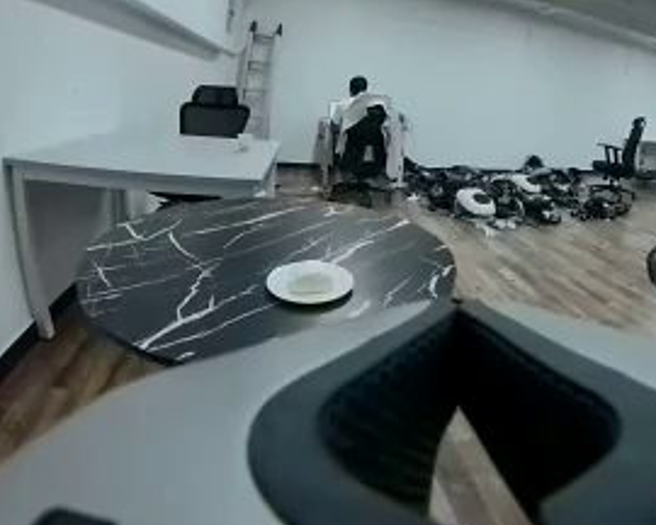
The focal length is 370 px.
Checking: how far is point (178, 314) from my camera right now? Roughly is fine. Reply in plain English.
It's 0.6 m away.

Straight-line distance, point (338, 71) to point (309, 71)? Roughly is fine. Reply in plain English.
They're about 0.4 m apart.

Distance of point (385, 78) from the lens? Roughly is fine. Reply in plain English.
The depth is 4.5 m.

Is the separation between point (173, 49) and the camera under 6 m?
yes

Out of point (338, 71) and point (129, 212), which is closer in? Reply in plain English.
Should be point (129, 212).

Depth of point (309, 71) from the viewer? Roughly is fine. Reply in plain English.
4.5 m or so.

